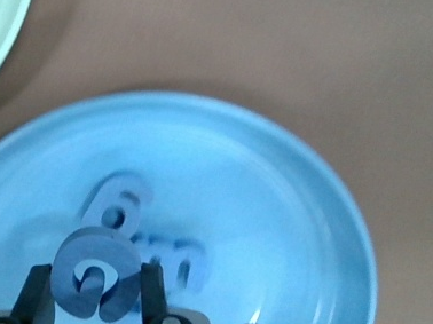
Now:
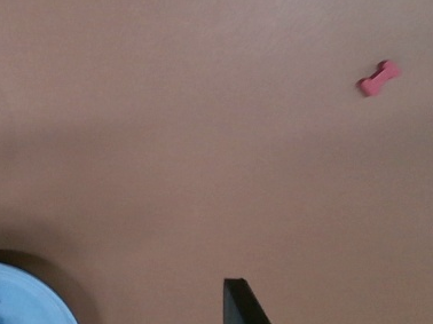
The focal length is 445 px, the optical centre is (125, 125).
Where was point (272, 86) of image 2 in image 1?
out of view
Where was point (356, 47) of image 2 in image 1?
out of view
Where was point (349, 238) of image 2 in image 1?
out of view
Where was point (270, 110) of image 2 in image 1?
out of view
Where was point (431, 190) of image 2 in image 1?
out of view
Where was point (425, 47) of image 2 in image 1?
out of view
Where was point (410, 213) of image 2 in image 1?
out of view
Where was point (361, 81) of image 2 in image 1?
out of view
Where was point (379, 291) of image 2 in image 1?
out of view
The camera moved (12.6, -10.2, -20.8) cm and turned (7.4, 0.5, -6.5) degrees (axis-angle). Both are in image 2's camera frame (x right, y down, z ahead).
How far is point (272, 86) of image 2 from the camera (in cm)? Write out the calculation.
Match in image 1: out of view, so can't triangulate
Estimated depth ≈ 38.2 cm
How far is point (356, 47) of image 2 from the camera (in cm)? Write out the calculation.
Match in image 1: out of view, so can't triangulate
Estimated depth ≈ 37.7 cm
